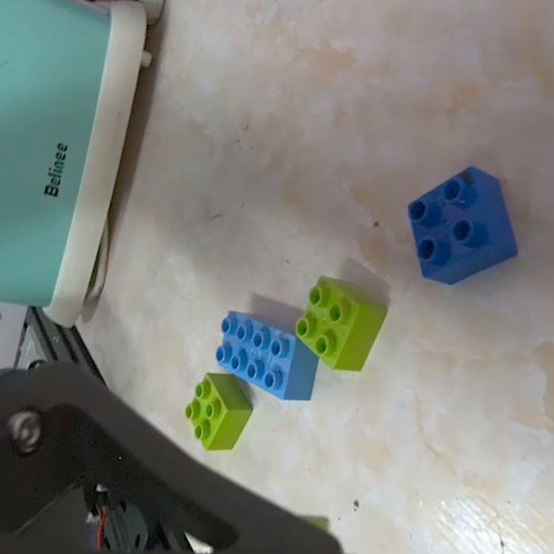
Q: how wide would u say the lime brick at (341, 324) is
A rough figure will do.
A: Approx. 4 centimetres
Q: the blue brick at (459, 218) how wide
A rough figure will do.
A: Approx. 4 centimetres
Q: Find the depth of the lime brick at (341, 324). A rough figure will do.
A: Approx. 26 centimetres
